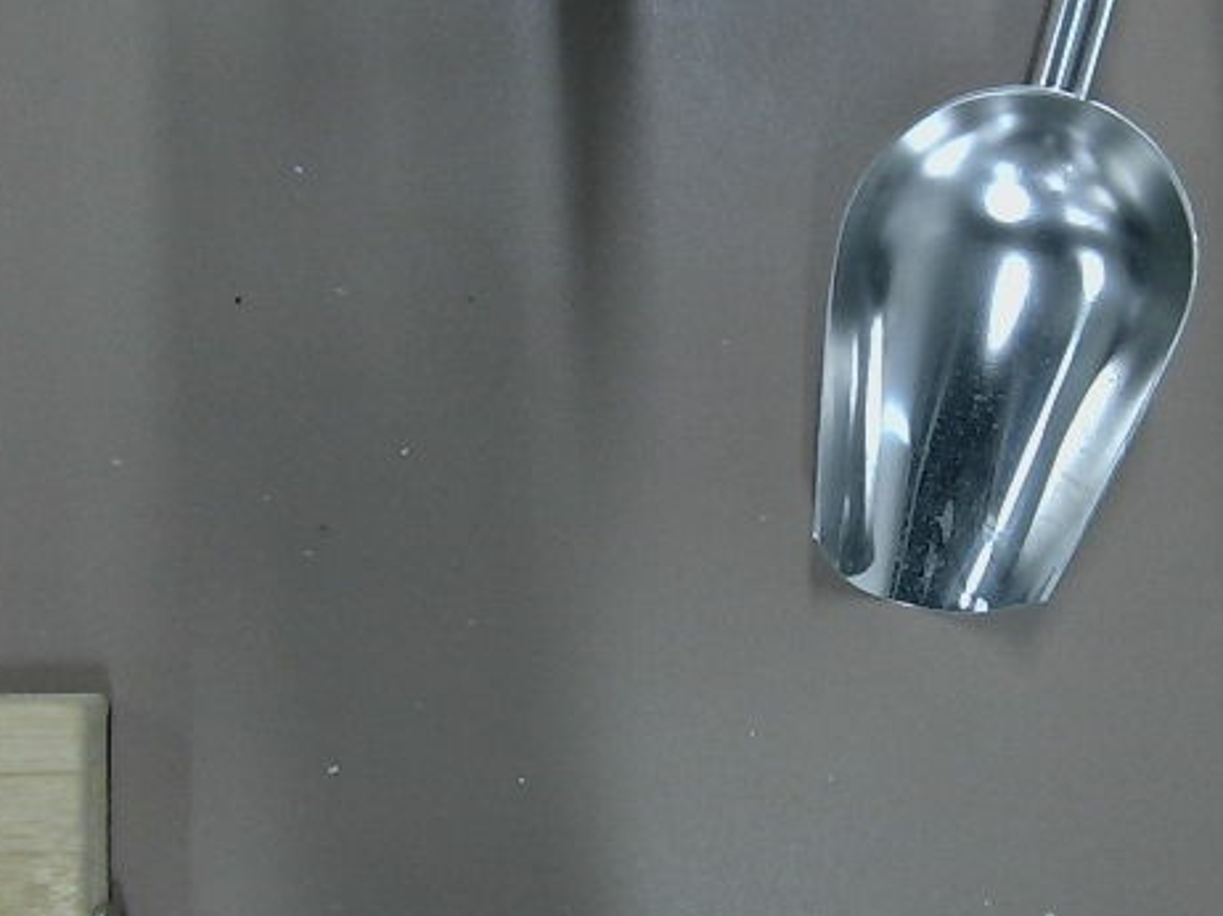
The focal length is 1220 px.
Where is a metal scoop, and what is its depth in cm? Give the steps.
Pixel: (1009, 353)
Edge pixels: (860, 186), (1194, 242)
Size in the image = sqrt((1194 - 860)^2 + (242 - 186)^2) = 339 px
Physical size: about 9.7 cm
Depth = focal length * physical size / size in the image = 1220 * 9.7 / 339 = 34.9 cm
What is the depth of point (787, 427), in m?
0.37
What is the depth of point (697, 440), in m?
0.37
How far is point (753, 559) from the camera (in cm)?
36.9
